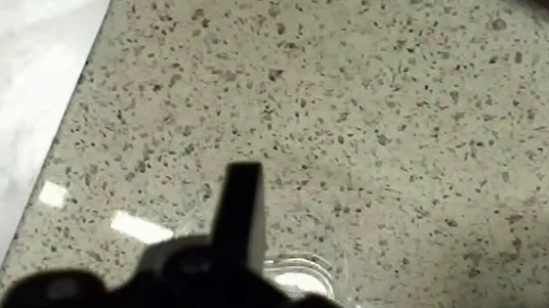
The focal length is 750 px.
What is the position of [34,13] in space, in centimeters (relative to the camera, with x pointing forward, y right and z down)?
(57.8, -18.0, -10.6)

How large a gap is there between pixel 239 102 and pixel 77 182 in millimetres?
105

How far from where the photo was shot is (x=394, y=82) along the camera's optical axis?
1.412ft

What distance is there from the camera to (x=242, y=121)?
43.7 cm

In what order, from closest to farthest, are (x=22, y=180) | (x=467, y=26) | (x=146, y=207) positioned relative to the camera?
(x=467, y=26), (x=146, y=207), (x=22, y=180)

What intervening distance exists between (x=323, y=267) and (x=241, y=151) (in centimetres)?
8.8

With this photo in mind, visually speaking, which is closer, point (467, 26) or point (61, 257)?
point (467, 26)

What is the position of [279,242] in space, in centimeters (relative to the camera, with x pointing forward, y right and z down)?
(45.7, 0.3, 5.3)

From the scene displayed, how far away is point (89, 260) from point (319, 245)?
137mm

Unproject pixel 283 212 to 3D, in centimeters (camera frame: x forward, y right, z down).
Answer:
(45.2, 0.6, 3.5)

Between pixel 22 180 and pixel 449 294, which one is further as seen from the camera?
pixel 22 180

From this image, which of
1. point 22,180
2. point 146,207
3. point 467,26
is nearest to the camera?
point 467,26

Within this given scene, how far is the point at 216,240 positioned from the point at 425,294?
0.36 m

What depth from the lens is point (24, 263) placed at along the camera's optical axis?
0.46 metres

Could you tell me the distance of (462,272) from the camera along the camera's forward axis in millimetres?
462

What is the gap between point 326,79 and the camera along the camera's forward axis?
43.0 cm

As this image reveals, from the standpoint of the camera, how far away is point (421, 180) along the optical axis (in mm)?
446

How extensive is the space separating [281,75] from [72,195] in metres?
0.14

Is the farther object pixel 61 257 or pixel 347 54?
pixel 61 257

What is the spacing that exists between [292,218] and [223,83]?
91 mm

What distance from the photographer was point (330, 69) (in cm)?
42.8

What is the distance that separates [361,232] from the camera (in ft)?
1.49

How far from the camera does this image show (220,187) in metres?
0.45
